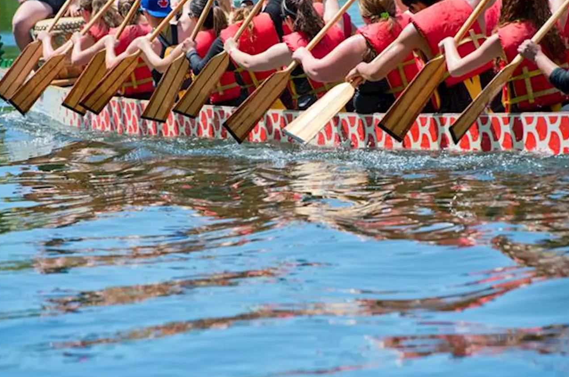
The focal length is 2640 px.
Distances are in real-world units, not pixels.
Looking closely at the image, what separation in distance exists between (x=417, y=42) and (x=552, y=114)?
1.68 meters

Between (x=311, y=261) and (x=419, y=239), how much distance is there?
626 mm

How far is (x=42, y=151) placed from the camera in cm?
2109

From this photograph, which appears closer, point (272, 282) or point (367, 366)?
point (367, 366)

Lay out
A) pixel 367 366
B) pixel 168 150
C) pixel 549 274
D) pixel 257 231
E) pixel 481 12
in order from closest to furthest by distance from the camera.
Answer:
pixel 367 366
pixel 549 274
pixel 257 231
pixel 481 12
pixel 168 150

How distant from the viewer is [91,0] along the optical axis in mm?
23998

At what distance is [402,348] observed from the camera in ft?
28.9

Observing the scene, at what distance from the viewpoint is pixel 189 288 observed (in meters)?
10.8

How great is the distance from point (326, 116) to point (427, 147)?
2.73ft

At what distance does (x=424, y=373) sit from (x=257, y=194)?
6711 millimetres

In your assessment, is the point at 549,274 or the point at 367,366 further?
the point at 549,274

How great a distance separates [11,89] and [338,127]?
7.97 metres

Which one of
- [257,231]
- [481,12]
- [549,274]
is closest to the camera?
[549,274]

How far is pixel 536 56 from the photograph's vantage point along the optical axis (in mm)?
14329

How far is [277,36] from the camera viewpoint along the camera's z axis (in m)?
19.0

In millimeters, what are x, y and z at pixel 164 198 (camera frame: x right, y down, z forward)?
(-693, 58, 15242)

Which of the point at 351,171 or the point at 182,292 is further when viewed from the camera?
the point at 351,171

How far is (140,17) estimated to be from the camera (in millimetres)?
24436

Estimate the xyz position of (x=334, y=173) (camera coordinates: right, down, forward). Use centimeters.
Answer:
(30, -9, 1579)

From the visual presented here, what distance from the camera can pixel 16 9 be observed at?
55.2 meters

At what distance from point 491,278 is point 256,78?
936 centimetres

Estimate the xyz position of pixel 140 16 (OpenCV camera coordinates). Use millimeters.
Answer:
(-1328, -1582, 24264)

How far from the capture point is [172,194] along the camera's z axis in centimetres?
1547
